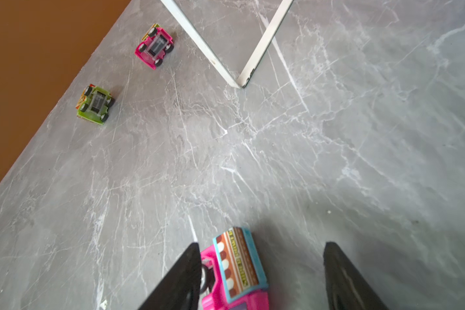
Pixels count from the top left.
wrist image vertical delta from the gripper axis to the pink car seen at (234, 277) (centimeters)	2.0 down
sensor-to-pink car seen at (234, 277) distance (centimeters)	10.6
